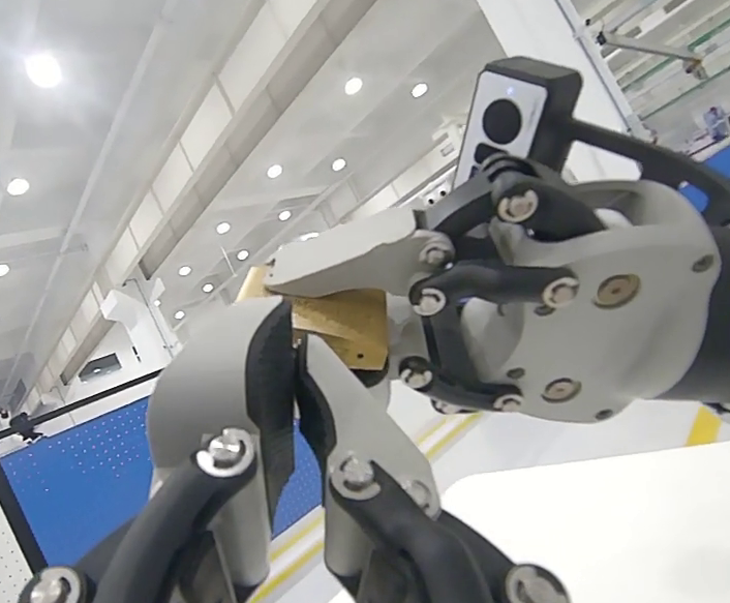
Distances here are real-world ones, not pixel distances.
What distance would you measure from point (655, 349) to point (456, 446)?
10.000ft

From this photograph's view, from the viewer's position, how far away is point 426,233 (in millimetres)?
141

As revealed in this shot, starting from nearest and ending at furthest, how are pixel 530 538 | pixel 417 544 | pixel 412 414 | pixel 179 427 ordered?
1. pixel 417 544
2. pixel 179 427
3. pixel 530 538
4. pixel 412 414

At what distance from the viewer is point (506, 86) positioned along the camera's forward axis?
8.52 inches

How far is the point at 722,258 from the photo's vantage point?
14.9 centimetres

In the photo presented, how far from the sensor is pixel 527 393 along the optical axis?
0.544 ft

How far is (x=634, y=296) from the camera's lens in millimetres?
146

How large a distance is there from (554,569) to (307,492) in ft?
7.591

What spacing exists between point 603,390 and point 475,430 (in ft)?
10.407

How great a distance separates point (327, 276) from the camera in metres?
0.146

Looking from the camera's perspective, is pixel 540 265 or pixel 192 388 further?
pixel 540 265

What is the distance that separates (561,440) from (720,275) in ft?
8.422

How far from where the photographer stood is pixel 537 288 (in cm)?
13.8

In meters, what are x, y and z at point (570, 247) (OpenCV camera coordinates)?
(0.055, -0.014, 0.141)

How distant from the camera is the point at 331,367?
10.6 centimetres

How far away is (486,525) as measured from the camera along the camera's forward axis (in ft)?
1.919

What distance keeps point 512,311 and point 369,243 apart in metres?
0.048

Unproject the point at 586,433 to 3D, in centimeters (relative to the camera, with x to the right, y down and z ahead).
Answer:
(106.1, 63.3, 241.5)

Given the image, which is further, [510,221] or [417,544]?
[510,221]

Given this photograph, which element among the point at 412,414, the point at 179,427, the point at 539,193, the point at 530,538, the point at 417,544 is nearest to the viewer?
the point at 417,544

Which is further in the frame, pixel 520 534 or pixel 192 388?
pixel 520 534

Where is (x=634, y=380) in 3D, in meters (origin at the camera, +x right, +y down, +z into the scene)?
(0.086, 0.025, 0.163)

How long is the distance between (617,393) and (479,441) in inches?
116.17
